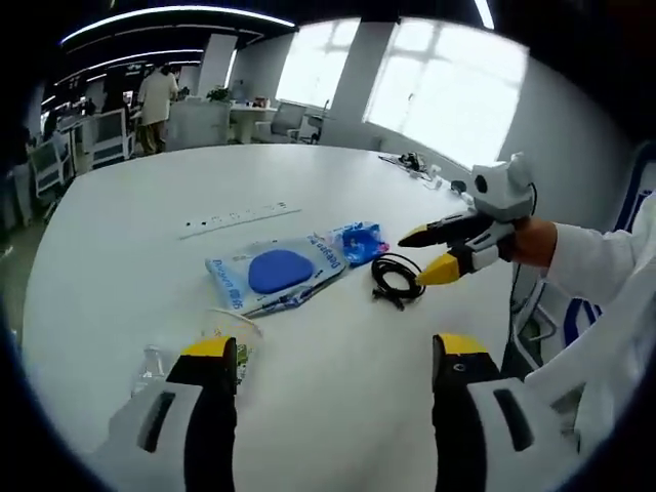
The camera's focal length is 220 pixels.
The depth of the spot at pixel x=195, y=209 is 15.7 inches.
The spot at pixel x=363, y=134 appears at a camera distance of 102.0 inches.
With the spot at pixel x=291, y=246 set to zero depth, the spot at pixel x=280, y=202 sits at 5.5 inches.
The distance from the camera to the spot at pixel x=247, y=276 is 11.7 inches.
